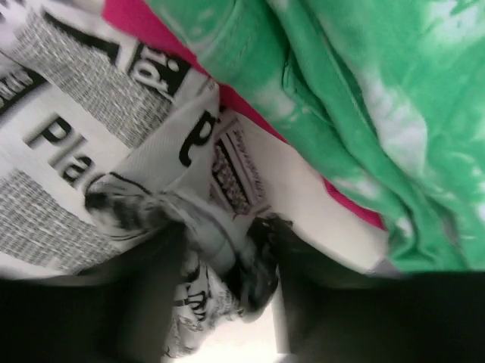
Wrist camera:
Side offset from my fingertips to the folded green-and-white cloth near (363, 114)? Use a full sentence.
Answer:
Measured left/right from the fingertips, the folded green-and-white cloth near (363, 114) sits 5.6 cm to the right.
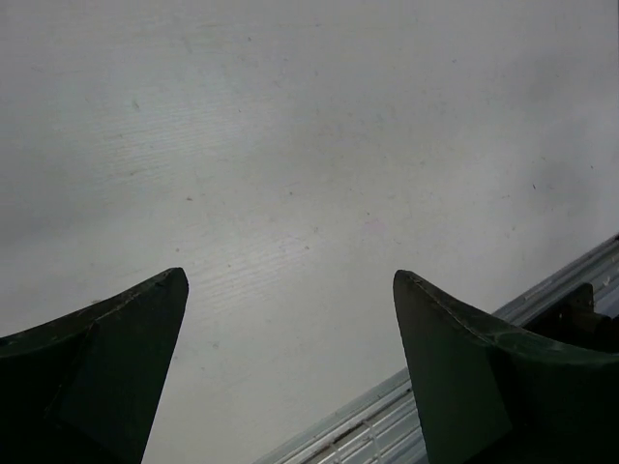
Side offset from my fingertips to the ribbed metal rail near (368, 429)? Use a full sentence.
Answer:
Measured left/right from the fingertips, the ribbed metal rail near (368, 429) sits 8.4 cm to the right.
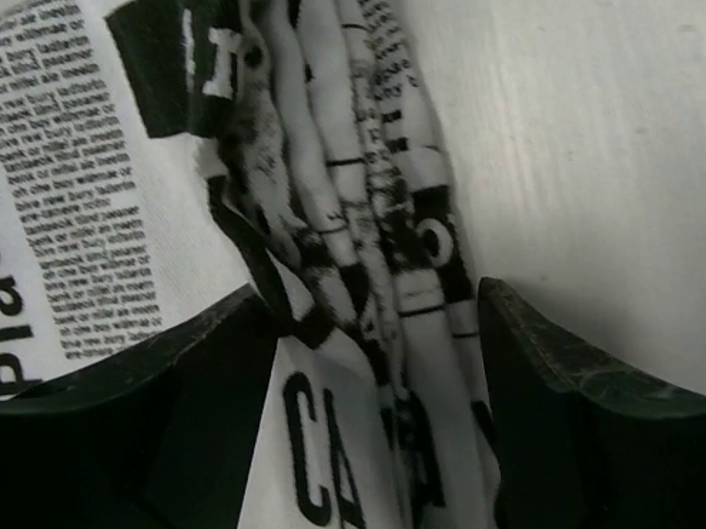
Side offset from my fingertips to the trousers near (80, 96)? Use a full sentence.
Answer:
Measured left/right from the fingertips, the trousers near (80, 96) sit 7.7 cm to the left.
